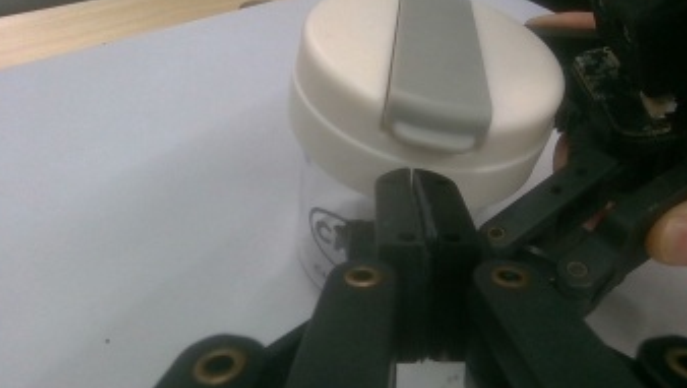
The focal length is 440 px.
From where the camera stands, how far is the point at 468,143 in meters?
0.105

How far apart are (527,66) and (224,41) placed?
25.3 cm

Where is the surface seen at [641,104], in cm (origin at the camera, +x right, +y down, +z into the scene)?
(8.7, -2.6, 12.2)

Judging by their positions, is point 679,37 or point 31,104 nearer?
point 679,37

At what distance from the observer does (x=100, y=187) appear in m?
0.216

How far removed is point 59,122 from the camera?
241 mm

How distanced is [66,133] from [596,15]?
0.249 meters

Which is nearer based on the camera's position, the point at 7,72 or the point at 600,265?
the point at 600,265

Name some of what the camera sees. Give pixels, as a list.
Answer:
- clear jar (330, 230)

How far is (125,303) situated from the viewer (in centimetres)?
18.0

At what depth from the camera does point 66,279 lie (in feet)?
0.601

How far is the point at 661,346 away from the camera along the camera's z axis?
0.057 metres

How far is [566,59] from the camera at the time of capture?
0.525 ft

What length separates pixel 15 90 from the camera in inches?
9.94

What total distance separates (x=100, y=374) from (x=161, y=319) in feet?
0.086

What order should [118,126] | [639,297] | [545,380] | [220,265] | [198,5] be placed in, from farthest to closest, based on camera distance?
[198,5] → [118,126] → [639,297] → [220,265] → [545,380]

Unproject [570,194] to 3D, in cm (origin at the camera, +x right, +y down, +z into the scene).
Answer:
(6.3, 0.0, 11.9)

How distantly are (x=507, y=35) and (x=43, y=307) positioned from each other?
0.640 feet
